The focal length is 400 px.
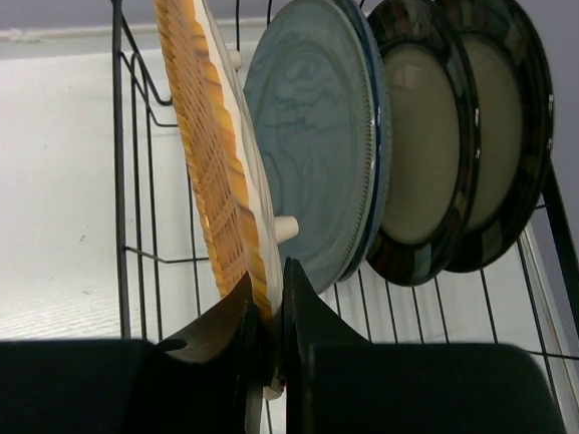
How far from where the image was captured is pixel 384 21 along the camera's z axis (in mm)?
302

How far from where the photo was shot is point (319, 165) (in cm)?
27.0

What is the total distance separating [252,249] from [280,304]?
0.018m

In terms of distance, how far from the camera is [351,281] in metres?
0.403

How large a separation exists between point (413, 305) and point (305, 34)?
11.13 inches

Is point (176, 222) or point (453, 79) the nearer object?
point (453, 79)

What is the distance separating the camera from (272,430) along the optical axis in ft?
1.170

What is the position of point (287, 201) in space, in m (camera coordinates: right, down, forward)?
(-0.002, -0.012, 0.310)

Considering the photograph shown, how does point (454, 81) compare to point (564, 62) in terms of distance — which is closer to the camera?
point (454, 81)

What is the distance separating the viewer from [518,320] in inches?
16.78

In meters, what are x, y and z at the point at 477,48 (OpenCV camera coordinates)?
(0.135, -0.122, 0.283)

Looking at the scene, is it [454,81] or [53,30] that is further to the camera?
[53,30]

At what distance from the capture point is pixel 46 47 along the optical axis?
15.87 inches

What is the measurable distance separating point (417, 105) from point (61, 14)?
1.174ft

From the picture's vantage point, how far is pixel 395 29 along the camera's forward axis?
0.964ft

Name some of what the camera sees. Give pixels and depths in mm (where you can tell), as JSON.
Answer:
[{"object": "orange-tan woven plate", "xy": [204, 134]}, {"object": "teal plate", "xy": [309, 164], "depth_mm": 283}, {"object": "blue-rimmed plate", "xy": [381, 144], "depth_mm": 216}]

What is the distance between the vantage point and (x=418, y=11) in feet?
0.858

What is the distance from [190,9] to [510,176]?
22.9 cm
